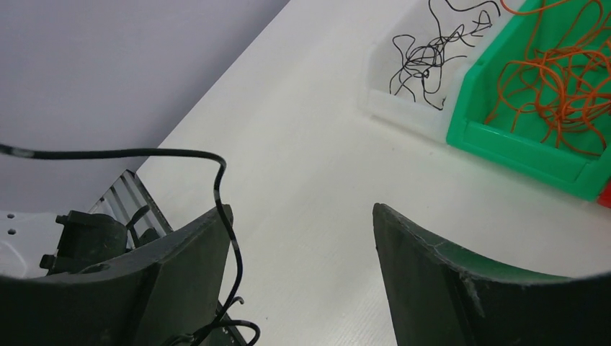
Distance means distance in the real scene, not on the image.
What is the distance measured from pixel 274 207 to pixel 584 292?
0.371 m

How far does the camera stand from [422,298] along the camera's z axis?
88mm

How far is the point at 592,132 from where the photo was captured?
263mm

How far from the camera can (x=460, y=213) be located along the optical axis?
29.2cm

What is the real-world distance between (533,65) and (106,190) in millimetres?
727

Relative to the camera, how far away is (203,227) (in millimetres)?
109

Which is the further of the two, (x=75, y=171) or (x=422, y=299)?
(x=75, y=171)

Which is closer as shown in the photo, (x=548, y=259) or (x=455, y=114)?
(x=548, y=259)

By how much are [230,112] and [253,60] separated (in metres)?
0.128

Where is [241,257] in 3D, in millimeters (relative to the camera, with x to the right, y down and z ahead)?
(-78, 104, 387)

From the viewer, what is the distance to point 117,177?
64.4 centimetres

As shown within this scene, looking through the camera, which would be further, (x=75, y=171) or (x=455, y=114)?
(x=75, y=171)

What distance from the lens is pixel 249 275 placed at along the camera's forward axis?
0.369 m

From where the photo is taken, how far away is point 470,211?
0.288 metres

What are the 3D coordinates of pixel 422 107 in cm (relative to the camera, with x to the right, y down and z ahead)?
(12.2, -6.9, 31.9)

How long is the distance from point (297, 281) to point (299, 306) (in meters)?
0.026

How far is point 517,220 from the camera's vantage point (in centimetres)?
26.6

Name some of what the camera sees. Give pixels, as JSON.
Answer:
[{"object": "black cable", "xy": [217, 183]}, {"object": "clear bin", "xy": [403, 108]}]
